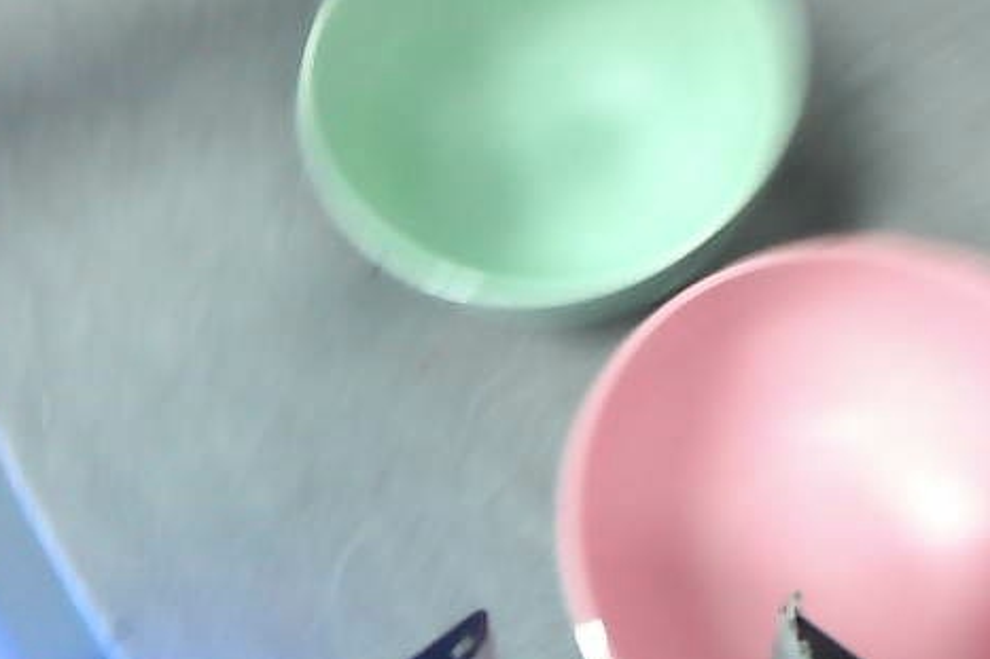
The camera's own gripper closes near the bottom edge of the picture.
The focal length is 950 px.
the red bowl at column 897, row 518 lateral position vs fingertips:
8 cm right.
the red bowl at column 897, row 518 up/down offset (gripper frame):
6 cm down.
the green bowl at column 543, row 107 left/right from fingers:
3 cm left.
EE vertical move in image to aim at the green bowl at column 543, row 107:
Up.
